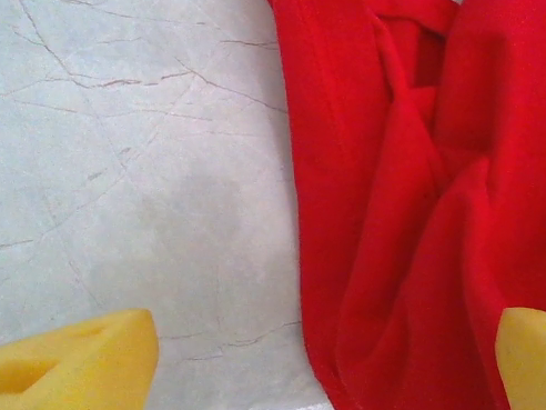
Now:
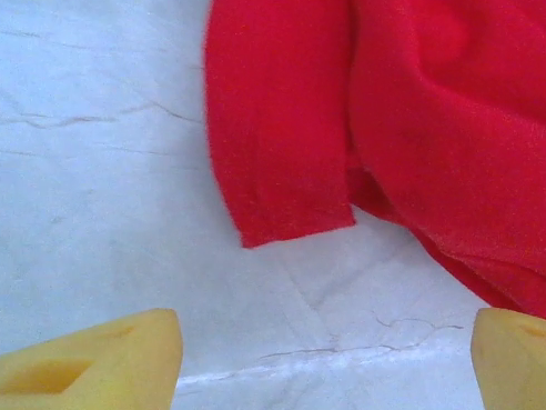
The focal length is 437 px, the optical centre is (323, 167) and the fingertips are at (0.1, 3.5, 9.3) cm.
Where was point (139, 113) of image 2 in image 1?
[176, 78]
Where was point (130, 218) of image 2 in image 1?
[163, 177]
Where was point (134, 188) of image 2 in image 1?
[169, 149]
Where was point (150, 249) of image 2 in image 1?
[180, 208]
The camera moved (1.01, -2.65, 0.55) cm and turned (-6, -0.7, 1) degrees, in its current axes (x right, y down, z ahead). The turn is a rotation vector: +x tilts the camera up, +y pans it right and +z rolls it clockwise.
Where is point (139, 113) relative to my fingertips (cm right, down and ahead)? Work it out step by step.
Match in image 1: (176, 78)
Lens distortion: small
Corrected for the turn = (176, 78) rotated by (6, 0.7, -1) degrees = (176, 32)
Parallax in y = 32 − 113 = -81 px
Pixels from centre = 32 − 167 = -135 px
Depth = (focal length × move down − pixels from centre × move ahead) / parallax = (437 × (-2.65) − (-135) × 0.55) / (-81) = (-1158.05 − (-74.25)) / (-81) = -1083.8 / (-81) = 13.4 cm
Right of the camera = (x − centre x) × depth / focal length = (139 − 323) × 13.4 / 437 = -5.6 cm
Down from the camera = (y − centre y) × depth / focal length = (113 − 167) × 13.4 / 437 = -1.7 cm
From the fingertips = (right, down, depth) − fingertips = (-5.6, -1.7, 13.4) − (0.1, 3.5, 9.3) = (-5.7, -5.2, 4.1) cm
Between the fingers? no
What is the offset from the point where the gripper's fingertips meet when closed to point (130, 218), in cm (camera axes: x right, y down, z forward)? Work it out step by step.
Match in image 1: (163, 177)
Lens distortion: small
Corrected for the turn = (163, 177) rotated by (6, 0.7, -1) degrees = (168, 134)
Parallax in y = 134 − 218 = -84 px
Pixels from centre = 134 − 167 = -33 px
Depth = (focal length × move down − pixels from centre × move ahead) / parallax = (437 × (-2.65) − (-33) × 0.55) / (-84) = (-1158.05 − (-18.15)) / (-84) = -1139.9 / (-84) = 13.6 cm
Right of the camera = (x − centre x) × depth / focal length = (130 − 323) × 13.6 / 437 = -6.0 cm
Down from the camera = (y − centre y) × depth / focal length = (218 − 167) × 13.6 / 437 = 1.6 cm
From the fingertips = (right, down, depth) − fingertips = (-6.0, 1.6, 13.6) − (0.1, 3.5, 9.3) = (-6.1, -1.9, 4.3) cm
Between the fingers? no
